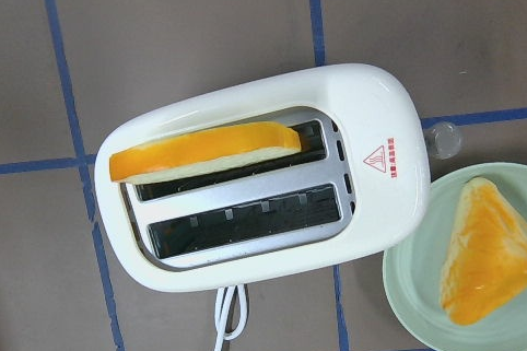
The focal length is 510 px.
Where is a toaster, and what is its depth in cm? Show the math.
Position in the image: (337, 201)
Edge pixels: (102, 217), (424, 141)
Span in the image = sqrt((424 - 102)^2 + (217 - 141)^2) = 331 px
Real span: about 21.8 cm
Depth = focal length * real span / span in the image = 510 * 21.8 / 331 = 33.6 cm
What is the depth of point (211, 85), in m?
0.475
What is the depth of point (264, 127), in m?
0.264
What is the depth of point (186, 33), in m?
0.464
